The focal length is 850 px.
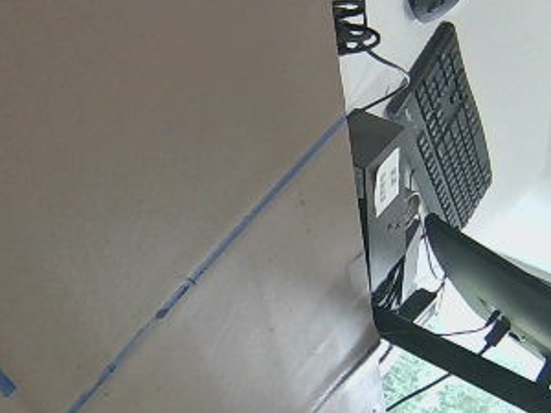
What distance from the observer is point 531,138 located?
1642 millimetres

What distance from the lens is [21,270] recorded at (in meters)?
0.55

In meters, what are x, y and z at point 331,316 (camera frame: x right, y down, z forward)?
(0.064, 0.127, 0.989)

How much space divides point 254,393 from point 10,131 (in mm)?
496

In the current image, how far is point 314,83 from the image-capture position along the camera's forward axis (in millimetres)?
758

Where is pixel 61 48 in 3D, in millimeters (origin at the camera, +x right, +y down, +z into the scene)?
(-127, -94, 509)

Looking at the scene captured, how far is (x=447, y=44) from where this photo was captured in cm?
116.0

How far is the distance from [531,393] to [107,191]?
0.73m

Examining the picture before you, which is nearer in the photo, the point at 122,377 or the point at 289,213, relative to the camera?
the point at 122,377

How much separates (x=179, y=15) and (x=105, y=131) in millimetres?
92

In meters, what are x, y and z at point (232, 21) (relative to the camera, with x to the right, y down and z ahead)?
(-0.032, -0.133, 0.632)

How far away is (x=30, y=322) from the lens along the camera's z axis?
578 millimetres

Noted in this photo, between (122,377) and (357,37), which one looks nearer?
(122,377)

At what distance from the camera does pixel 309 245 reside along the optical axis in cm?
86.9

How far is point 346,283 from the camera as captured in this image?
3.233ft

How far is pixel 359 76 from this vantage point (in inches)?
40.26

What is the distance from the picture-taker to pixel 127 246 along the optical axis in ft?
2.08

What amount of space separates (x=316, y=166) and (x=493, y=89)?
0.65 meters

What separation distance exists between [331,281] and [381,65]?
278 millimetres

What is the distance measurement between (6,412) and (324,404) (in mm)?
563
